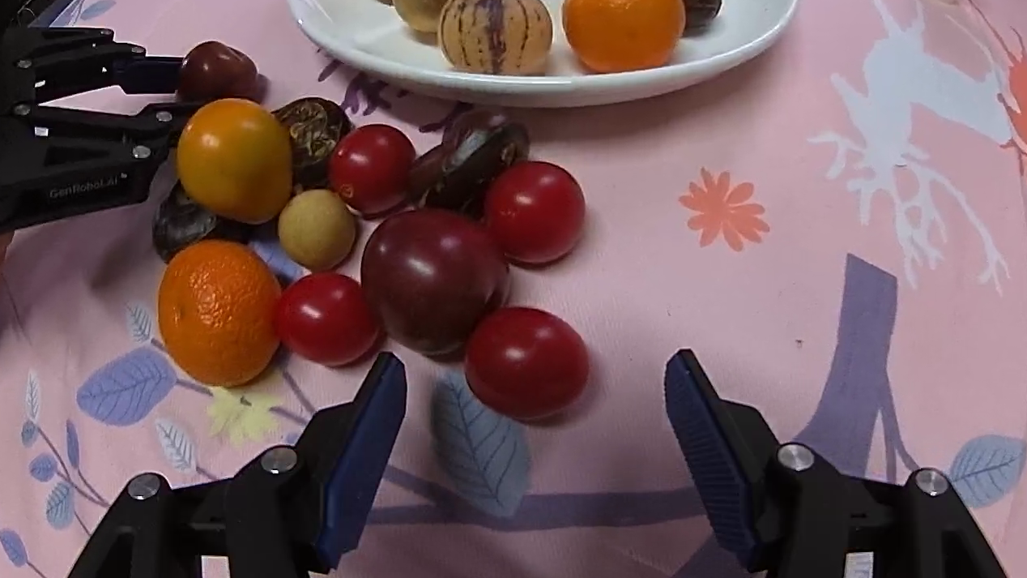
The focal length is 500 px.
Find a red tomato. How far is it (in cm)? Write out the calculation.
Pixel: (525, 361)
Edge pixels: (470, 339), (584, 388)
Apparent size = sqrt((584 - 470)^2 + (388 - 339)^2) = 124 px
Physical size: about 3.2 cm
Distance from the camera = focal length * physical size / apparent size = 500 * 3.2 / 124 = 12.9 cm
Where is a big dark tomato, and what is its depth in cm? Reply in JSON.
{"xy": [434, 272], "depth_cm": 12.1}
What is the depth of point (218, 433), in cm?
12.9
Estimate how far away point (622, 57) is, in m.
0.170
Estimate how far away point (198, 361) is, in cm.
11.8
